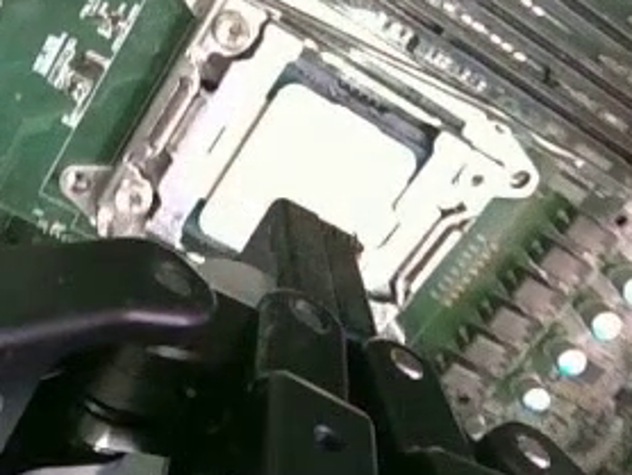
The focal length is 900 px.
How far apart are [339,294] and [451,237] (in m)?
0.093

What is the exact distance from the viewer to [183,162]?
213 millimetres

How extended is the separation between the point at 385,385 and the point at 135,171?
11.2cm

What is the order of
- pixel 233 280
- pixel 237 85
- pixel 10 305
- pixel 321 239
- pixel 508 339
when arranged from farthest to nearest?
1. pixel 508 339
2. pixel 237 85
3. pixel 321 239
4. pixel 233 280
5. pixel 10 305

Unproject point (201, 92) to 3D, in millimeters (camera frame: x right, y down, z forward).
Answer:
(-26, -33, 207)

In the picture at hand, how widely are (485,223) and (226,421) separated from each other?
14.5cm

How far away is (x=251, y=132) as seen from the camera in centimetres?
21.2

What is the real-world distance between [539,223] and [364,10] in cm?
7.5

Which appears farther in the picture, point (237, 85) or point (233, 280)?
point (237, 85)

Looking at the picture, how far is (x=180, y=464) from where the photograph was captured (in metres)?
0.114

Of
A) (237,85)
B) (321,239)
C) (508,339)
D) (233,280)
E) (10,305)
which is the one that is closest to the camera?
(10,305)

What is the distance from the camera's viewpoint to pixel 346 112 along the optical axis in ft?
0.698

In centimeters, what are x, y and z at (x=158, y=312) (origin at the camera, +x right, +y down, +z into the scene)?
(-1.9, 0.9, 10.7)

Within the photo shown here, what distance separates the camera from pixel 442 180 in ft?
0.738

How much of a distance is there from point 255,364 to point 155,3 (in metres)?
0.119

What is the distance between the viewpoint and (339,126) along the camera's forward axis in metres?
0.214

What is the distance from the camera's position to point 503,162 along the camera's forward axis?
231 mm

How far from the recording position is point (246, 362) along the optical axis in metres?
0.114

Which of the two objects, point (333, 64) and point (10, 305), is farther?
point (333, 64)

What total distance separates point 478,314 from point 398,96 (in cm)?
6.9

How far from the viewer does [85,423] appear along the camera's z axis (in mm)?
108

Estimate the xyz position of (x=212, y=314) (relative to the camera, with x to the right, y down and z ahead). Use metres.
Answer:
(-0.014, 0.010, 0.117)

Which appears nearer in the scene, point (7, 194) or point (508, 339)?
point (7, 194)
